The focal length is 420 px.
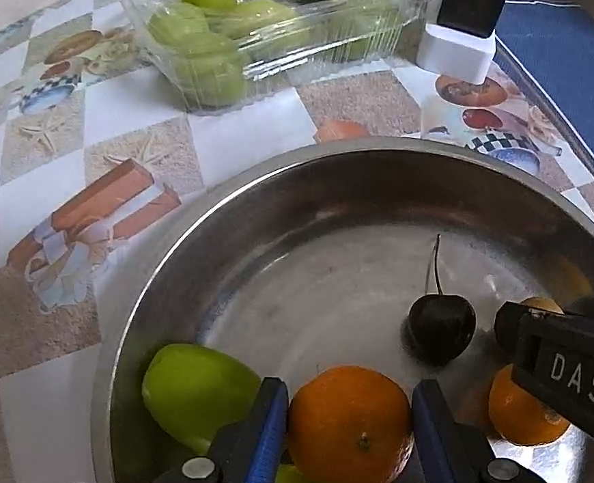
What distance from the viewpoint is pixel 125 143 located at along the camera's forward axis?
22.5 centimetres

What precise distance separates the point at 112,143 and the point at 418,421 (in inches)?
8.47

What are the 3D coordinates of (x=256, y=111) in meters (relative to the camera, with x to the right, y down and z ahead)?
(-0.024, -0.075, 0.234)

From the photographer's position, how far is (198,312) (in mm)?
164

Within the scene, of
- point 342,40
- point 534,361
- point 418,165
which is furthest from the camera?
point 342,40

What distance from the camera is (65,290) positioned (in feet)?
0.595

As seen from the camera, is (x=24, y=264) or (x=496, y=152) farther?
(x=496, y=152)

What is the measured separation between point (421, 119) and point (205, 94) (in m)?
0.122

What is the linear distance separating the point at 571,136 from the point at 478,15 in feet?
0.329

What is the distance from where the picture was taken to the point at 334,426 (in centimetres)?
10.3

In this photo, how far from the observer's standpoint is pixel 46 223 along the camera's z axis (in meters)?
0.200

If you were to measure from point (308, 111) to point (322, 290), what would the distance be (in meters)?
0.111

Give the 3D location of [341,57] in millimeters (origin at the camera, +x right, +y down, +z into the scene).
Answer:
(25, -115, 242)

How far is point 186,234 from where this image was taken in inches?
6.22

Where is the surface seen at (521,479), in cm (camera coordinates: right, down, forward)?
(4.2, 4.5, 6.2)

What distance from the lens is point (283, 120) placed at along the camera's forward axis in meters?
0.230

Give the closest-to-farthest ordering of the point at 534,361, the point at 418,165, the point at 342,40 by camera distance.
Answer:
the point at 534,361 → the point at 418,165 → the point at 342,40

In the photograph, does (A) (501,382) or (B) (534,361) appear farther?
(A) (501,382)

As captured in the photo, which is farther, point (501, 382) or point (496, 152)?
point (496, 152)

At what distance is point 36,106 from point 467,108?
0.954 ft

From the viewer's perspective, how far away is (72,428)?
0.494 ft

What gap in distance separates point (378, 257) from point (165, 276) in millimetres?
92

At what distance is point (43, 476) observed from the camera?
0.139 metres
